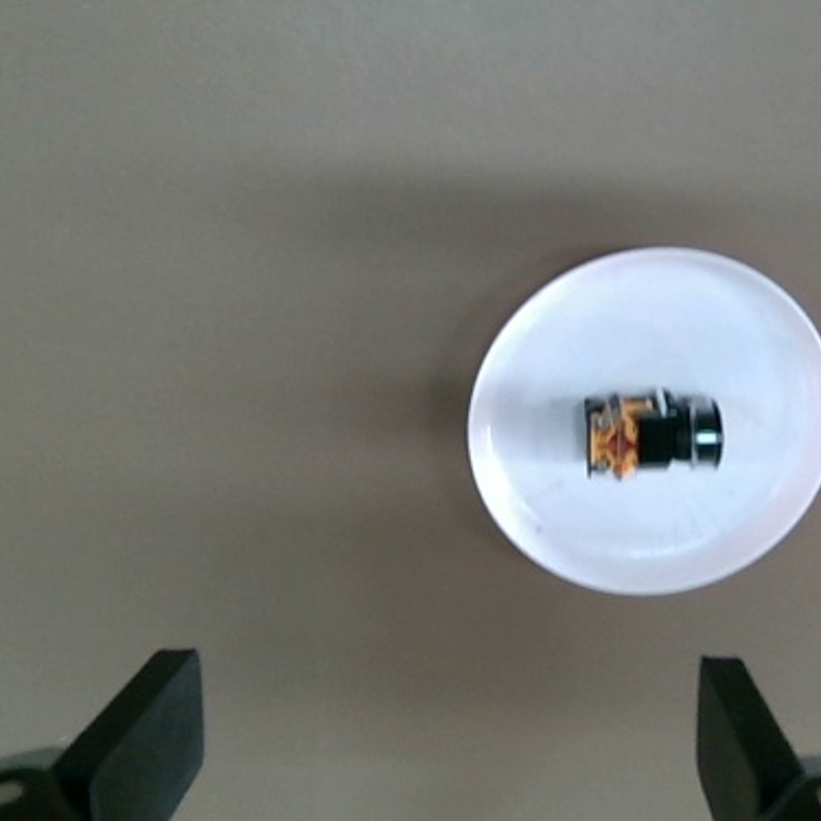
Query: The white plate @ 642,320 within 20 centimeters of the fingers' ends?
Result: Nope
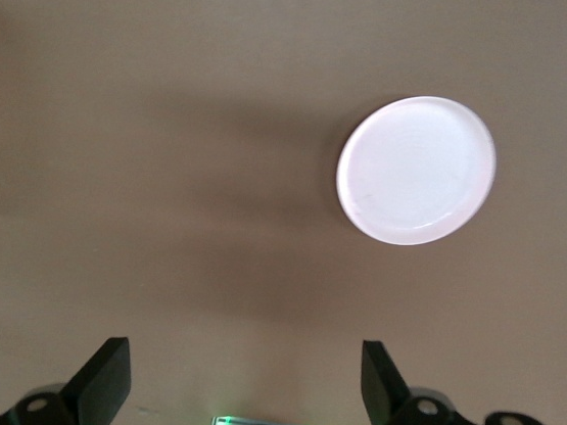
Query: The round white plate @ 417,163 within 85 centimeters of the fingers' ends?
Result: Yep
